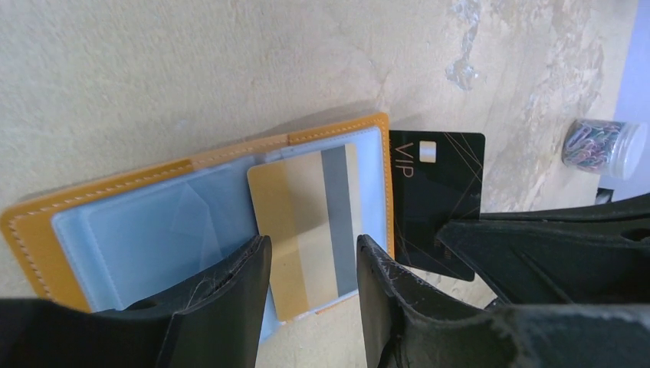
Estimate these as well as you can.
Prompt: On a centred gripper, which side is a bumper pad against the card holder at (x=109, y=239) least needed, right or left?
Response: Right.

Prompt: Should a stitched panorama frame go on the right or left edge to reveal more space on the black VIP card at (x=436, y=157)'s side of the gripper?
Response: Right.

